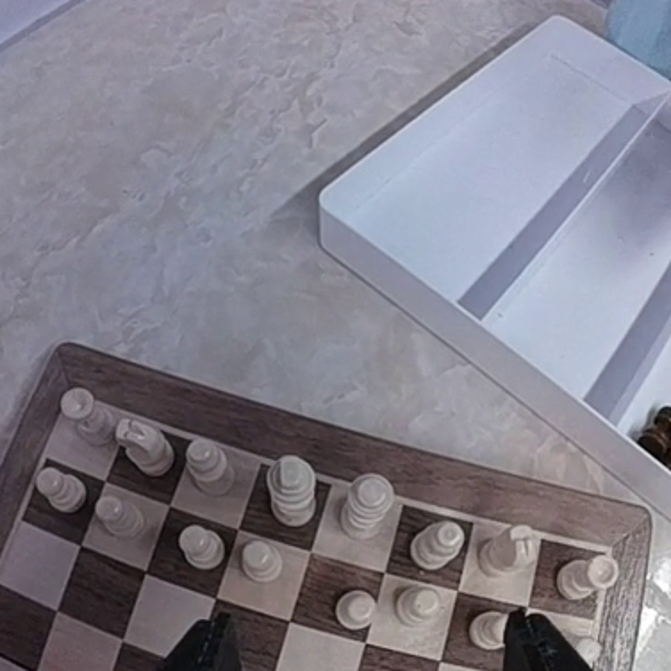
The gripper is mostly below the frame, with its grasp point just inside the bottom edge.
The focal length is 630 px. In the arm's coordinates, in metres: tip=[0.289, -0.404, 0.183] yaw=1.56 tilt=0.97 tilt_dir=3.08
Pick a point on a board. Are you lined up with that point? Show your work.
Board: pixel (65, 614)
Where the gripper would land if lowered vertically: (339, 652)
Error right in the picture ≈ -0.112 m
Error up in the picture ≈ 0.007 m
Picture right, in the arm's axes = (cos(yaw), sin(yaw)) = (cos(1.56), sin(1.56)) = (0.011, 1.000)
Picture up, in the arm's axes = (-sin(yaw), cos(yaw)) = (-1.000, 0.011)
Move = error right · picture right + error up · picture up = -0.112 · (0.011, 1.000) + 0.007 · (-1.000, 0.011) = (-0.008, -0.112) m
Target = tip + move = (0.289, -0.404) + (-0.008, -0.112) = (0.281, -0.516) m
Distance to move = √((-0.008)² + (-0.112)²) = 0.112 m
Lined up (within 0.02 m)? 0.112 ≥ 0.02, so no
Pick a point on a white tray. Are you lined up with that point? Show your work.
White tray: pixel (545, 150)
Where the gripper would land if lowered vertically: (339, 652)
Error right in the picture ≈ 0.133 m
Error up in the picture ≈ 0.289 m
Picture right, in the arm's axes = (cos(yaw), sin(yaw)) = (cos(1.56), sin(1.56)) = (0.011, 1.000)
Picture up, in the arm's axes = (-sin(yaw), cos(yaw)) = (-1.000, 0.011)
Move = error right · picture right + error up · picture up = 0.133 · (0.011, 1.000) + 0.289 · (-1.000, 0.011) = (-0.288, 0.136) m
Target = tip + move = (0.289, -0.404) + (-0.288, 0.136) = (0.001, -0.268) m
Distance to move = √((-0.288)² + 0.136²) = 0.318 m
Lined up (within 0.02 m)? 0.318 ≥ 0.02, so no
